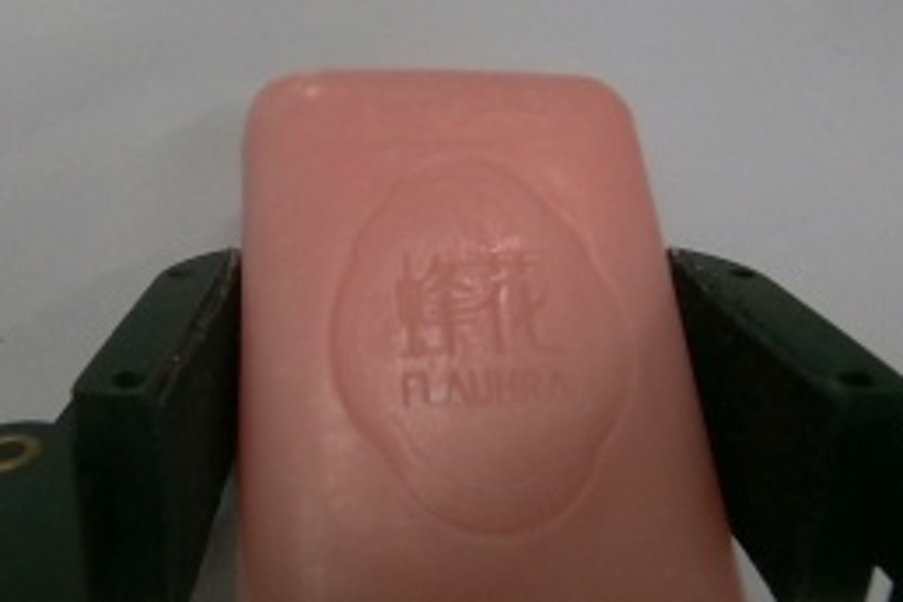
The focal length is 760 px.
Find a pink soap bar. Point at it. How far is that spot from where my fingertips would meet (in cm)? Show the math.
Where the fingertips would meet: at (440, 306), depth ≈ 11.2 cm
Pink soap bar: at (488, 540), depth ≈ 7.0 cm
Forward = object depth − fingertip depth = 7.0 − 11.2 = -4.2 cm
Right of the fingertips ≈ 0.0 cm
Down from the fingertips ≈ 1.9 cm
Total distance = √(forward² + right² + down²) = √((-4.2)² + 0.0² + 1.9²) = 4.6 cm
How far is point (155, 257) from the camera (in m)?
0.114
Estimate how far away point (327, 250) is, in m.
0.079
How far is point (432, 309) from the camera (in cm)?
7.7
